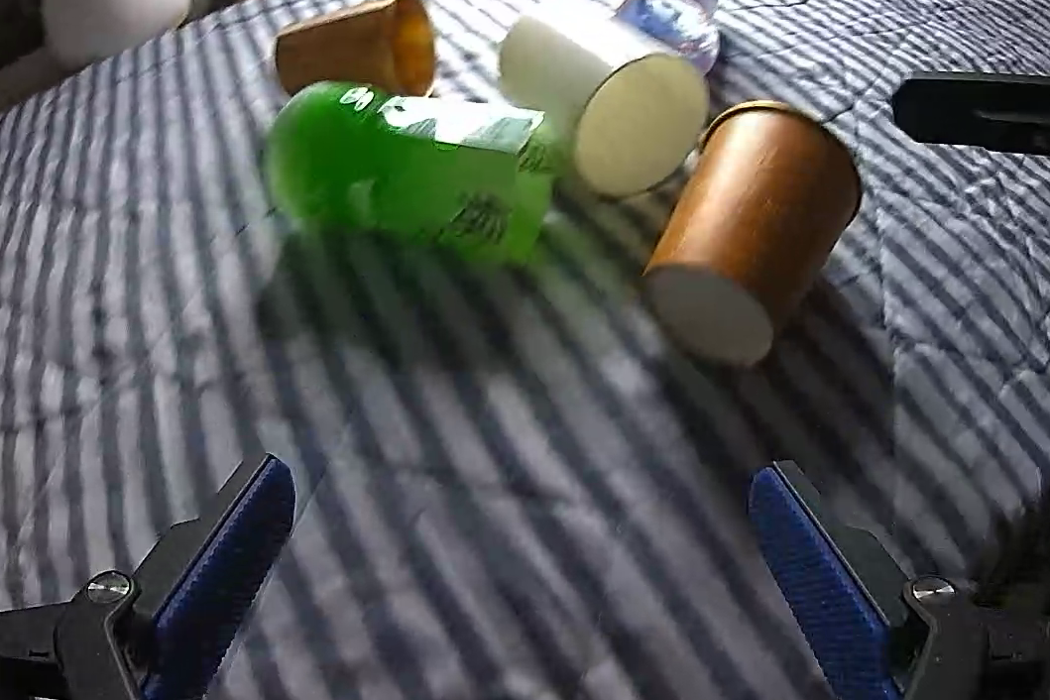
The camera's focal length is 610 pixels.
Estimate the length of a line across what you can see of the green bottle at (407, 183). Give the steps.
Actual size: about 6.1 cm
Edges: (397, 235), (425, 97)
Size in the image = sqrt((425 - 397)^2 + (235 - 97)^2) = 141 px
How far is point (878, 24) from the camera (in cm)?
43.8
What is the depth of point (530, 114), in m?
0.243
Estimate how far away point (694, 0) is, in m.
0.329
